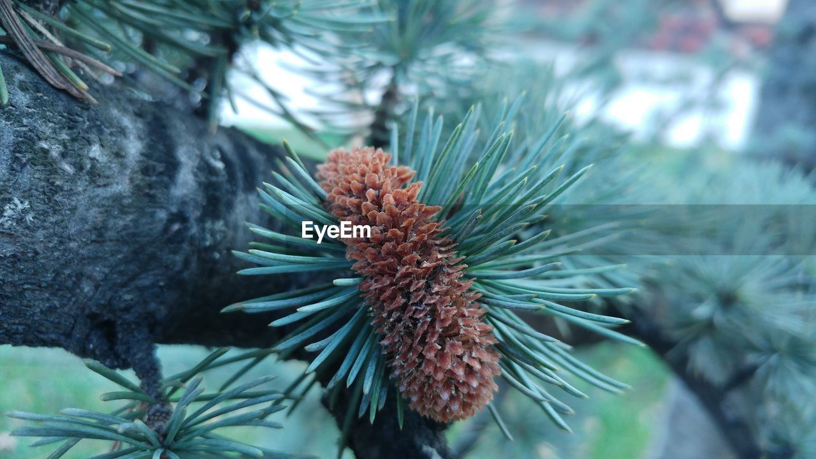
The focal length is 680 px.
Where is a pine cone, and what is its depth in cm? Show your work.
Position in the image: (413, 287)
Endpoints: (352, 150), (469, 415)
Span in pixels = √((469 - 352)² + (415 - 150)²) = 290 px
Real span ≈ 4.6 cm
Depth = focal length × real span / span in pixels = 680 × 4.6 / 290 = 10.8 cm
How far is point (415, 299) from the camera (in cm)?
10.6
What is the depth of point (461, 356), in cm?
10.5
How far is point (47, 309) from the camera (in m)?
0.112
